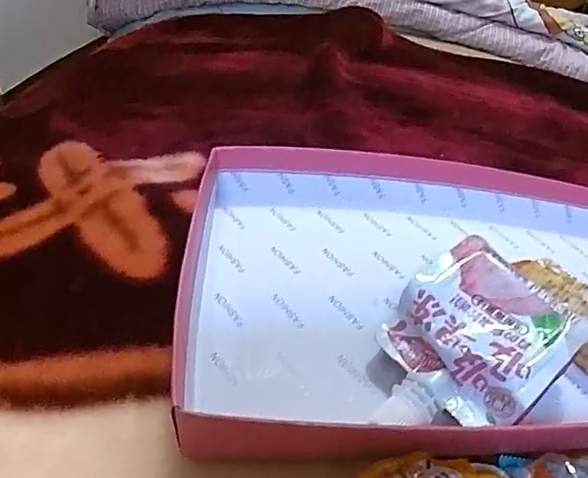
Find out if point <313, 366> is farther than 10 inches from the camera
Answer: No
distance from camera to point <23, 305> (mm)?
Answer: Point <23, 305> sits 230 millimeters from the camera.
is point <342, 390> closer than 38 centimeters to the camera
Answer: Yes
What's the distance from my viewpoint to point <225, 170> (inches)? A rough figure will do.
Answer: The range from the camera to point <225, 170> is 11 inches.
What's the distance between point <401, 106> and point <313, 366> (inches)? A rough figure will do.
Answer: The straight-line distance between point <401, 106> and point <313, 366> is 14 inches.
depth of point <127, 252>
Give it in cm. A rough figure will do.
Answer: Point <127, 252> appears at a camera distance of 26 centimeters.
